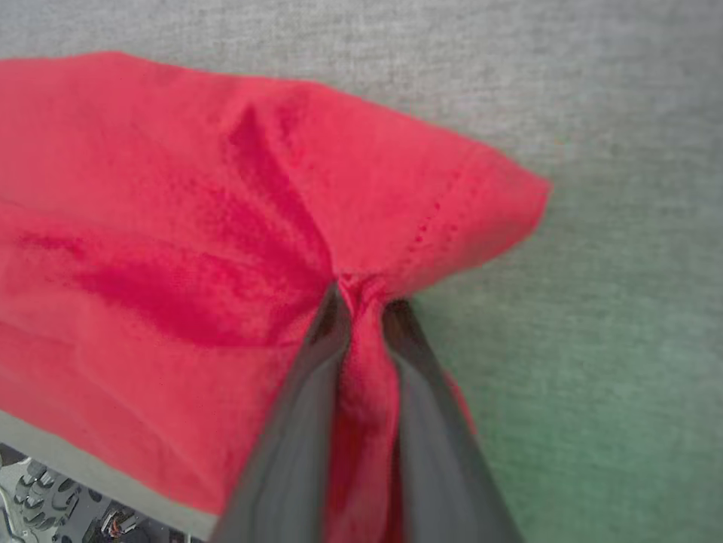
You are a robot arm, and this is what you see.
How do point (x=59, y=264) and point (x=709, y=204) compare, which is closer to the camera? point (x=709, y=204)
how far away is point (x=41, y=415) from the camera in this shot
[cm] 14.6 centimetres
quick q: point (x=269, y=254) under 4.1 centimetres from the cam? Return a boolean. false
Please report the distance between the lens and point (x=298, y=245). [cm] 9.9 centimetres
